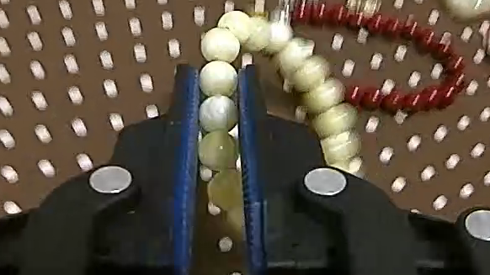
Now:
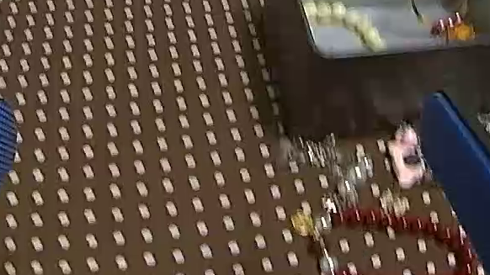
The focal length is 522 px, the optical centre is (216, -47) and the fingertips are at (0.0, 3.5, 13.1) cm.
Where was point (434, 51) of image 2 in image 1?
out of view
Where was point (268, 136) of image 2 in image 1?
out of view
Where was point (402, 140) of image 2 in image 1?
out of view
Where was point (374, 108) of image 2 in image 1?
out of view
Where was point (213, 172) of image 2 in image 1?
out of view
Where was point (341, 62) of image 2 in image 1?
out of view
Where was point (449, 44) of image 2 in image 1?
out of view
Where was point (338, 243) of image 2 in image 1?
[300, 44]
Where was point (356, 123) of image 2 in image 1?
out of view
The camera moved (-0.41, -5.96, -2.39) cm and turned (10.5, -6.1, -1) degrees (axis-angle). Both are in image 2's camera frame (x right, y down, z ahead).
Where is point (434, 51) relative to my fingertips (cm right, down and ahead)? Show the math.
Match in image 1: out of view, so can't triangulate
Depth by eye ≈ 20.9 cm
Right of the camera ≈ 9.4 cm
Down from the camera ≈ 4.3 cm
From the fingertips = (right, down, depth) − fingertips = (9.4, 4.3, 20.9) − (0.0, 3.5, 13.1) = (9.4, 0.8, 7.8) cm
Between the fingers? no
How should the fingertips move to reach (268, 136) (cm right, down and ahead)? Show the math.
Match in image 1: out of view, so can't triangulate
Depth by eye ≈ 24.4 cm
Right of the camera ≈ 2.5 cm
Down from the camera ≈ 9.0 cm
From the fingertips = (right, down, depth) − fingertips = (2.5, 9.0, 24.4) − (0.0, 3.5, 13.1) = (2.5, 5.5, 11.3) cm
Between the fingers? no
